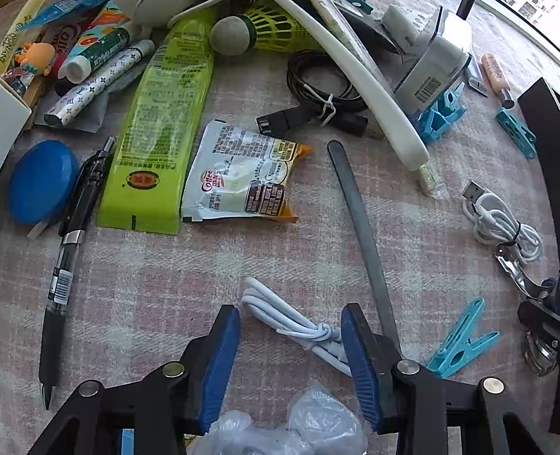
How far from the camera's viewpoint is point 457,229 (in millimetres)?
159

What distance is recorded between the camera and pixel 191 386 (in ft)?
0.227

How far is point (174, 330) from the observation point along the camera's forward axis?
0.398 feet

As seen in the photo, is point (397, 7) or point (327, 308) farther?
point (397, 7)

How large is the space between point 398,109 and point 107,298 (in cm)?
17.2

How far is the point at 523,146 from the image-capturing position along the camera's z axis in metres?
0.195

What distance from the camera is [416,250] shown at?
5.93 inches

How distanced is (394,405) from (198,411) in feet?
0.164

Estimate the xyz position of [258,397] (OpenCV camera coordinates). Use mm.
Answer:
(-10, 77, 118)

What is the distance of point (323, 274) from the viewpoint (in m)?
0.139

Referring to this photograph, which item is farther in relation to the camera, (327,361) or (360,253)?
(360,253)

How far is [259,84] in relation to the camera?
16.7 cm

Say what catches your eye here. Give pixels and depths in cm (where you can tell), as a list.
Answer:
- bundled white cable (296, 322)
- crumpled plastic bag (277, 447): 8.9 cm

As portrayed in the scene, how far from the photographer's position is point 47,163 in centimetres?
11.9

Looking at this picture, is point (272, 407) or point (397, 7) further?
point (397, 7)

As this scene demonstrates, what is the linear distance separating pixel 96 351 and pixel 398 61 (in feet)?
0.913

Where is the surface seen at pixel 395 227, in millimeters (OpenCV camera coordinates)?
(63, 0, 153)

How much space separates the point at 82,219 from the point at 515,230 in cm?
25.4
